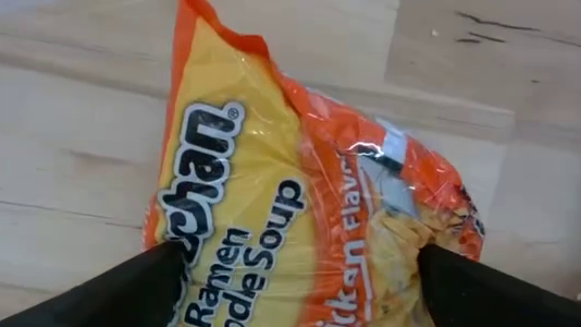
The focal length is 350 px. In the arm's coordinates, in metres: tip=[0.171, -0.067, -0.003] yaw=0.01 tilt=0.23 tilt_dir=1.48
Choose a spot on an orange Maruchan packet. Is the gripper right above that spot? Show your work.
Orange Maruchan packet: at (306, 251)
Spot straight below the gripper: (301, 260)
Error right in the image ≈ 0.000 m
Error up in the image ≈ 0.005 m
Image right, in the arm's axes = (cos(yaw), sin(yaw)) = (cos(0.01), sin(0.01)) = (1.000, 0.010)
Image up, in the arm's axes = (-sin(yaw), cos(yaw)) = (-0.010, 1.000)
Move = error right · image right + error up · image up = 0.000 · (1.000, 0.010) + 0.005 · (-0.010, 1.000) = (0.000, 0.005) m
New position = tip + move = (0.171, -0.067) + (0.000, 0.005) = (0.171, -0.062) m
Length of the move = √(0.000² + 0.005²) = 0.005 m
Lined up (within 0.02 m)? 0.005 < 0.02, so yes
